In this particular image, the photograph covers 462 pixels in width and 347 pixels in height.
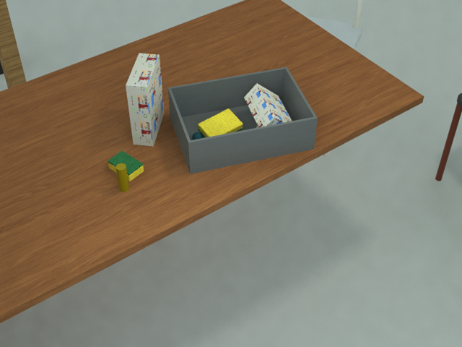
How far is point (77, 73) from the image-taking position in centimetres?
233.4

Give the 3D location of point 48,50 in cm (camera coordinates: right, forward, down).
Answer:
(-101.3, 382.4, -68.1)

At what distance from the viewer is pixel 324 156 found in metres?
3.205

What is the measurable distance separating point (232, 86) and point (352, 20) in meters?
2.129

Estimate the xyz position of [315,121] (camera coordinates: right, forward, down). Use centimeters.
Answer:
(24.4, 198.5, -15.0)

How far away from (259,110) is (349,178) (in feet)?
3.796

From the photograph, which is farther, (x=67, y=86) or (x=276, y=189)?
(x=276, y=189)

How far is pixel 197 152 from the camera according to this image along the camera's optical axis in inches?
76.24

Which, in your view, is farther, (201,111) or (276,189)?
(276,189)

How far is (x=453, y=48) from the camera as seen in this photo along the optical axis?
3844 millimetres

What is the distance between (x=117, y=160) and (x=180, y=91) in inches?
11.62

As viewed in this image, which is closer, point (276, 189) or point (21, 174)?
point (21, 174)

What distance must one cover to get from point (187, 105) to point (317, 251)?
3.192 feet

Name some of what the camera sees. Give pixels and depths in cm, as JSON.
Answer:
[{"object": "sponge", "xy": [130, 163], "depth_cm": 197.1}]

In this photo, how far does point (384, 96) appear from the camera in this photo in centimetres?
224.5

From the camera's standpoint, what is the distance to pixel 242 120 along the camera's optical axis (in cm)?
215.3

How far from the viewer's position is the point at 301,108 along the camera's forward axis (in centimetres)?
207.6

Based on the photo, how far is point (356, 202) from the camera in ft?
9.830
